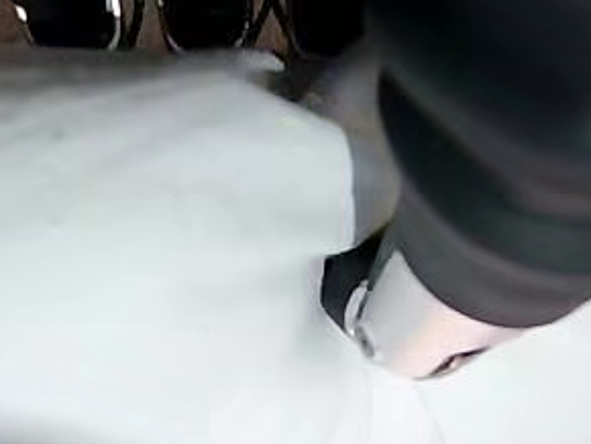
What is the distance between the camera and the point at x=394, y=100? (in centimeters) 10.1 centimetres
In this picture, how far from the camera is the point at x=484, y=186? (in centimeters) 9.2 centimetres
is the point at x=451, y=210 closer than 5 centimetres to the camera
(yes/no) no
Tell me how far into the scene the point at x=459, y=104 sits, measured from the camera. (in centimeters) 8.6 centimetres
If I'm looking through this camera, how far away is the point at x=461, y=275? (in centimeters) 10.7 centimetres
